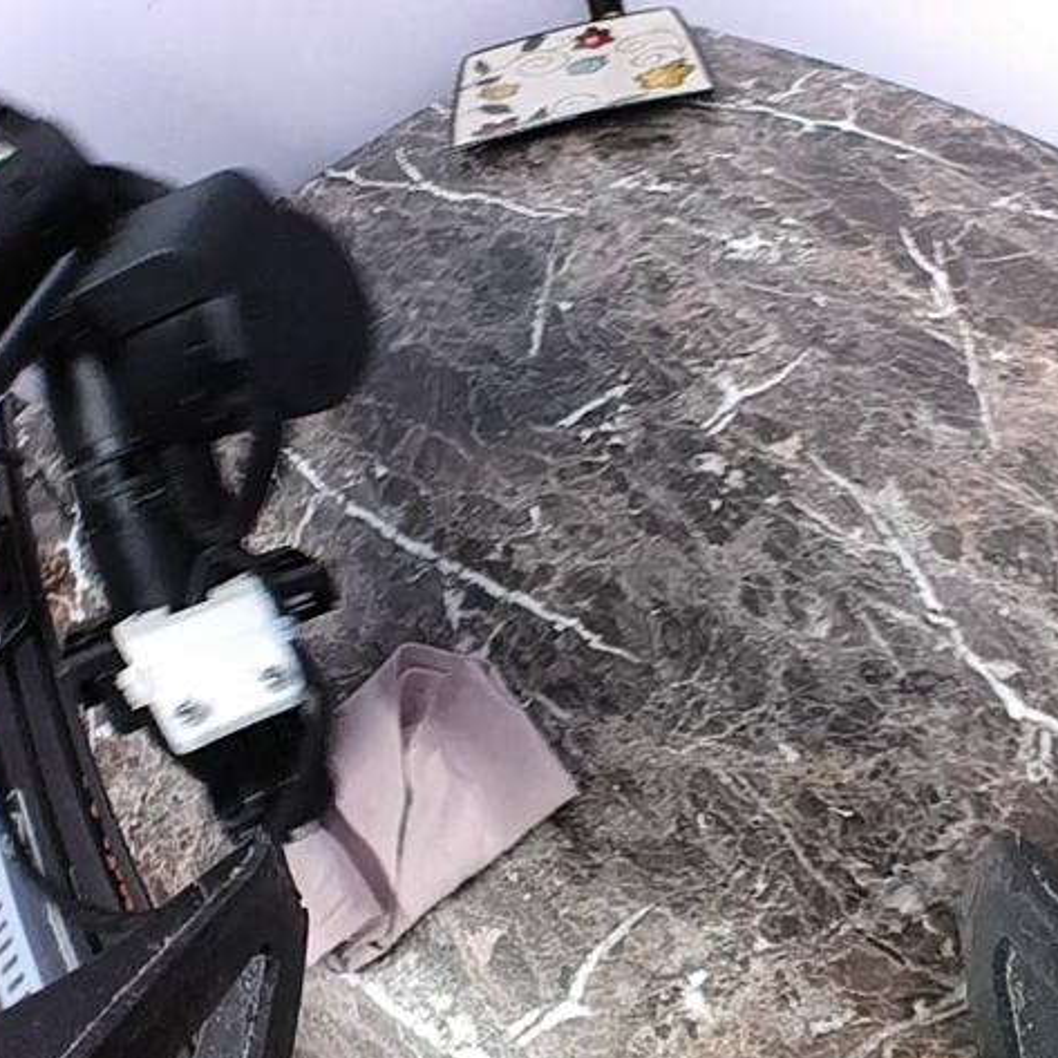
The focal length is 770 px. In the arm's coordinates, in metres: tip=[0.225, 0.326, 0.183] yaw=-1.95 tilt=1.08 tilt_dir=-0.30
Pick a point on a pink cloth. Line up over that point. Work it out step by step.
Pink cloth: pixel (441, 766)
Going straight down, the gripper lands at: (714, 982)
Error right in the image: about -0.104 m
Error up in the image: about 0.086 m
Image right, in the arm's axes = (cos(yaw), sin(yaw)) = (cos(-1.95), sin(-1.95)) = (-0.370, -0.929)
Image up, in the arm's axes = (-sin(yaw), cos(yaw)) = (0.929, -0.370)
Move = error right * image right + error up * image up = -0.104 * (-0.370, -0.929) + 0.086 * (0.929, -0.370) = (0.118, 0.065) m
New position = tip + move = (0.225, 0.326) + (0.118, 0.065) = (0.343, 0.391) m
Distance to move = sqrt(0.118^2 + 0.065^2) = 0.135 m
Already lined up (within 0.02 m)? 0.135 >= 0.02, so no
